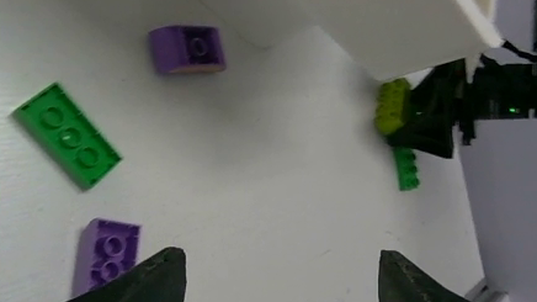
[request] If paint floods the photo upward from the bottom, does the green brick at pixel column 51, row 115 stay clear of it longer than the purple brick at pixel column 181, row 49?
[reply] no
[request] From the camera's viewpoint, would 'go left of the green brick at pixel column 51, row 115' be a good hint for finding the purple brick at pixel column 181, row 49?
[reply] no
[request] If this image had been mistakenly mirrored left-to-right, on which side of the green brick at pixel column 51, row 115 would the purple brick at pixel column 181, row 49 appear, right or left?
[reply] left
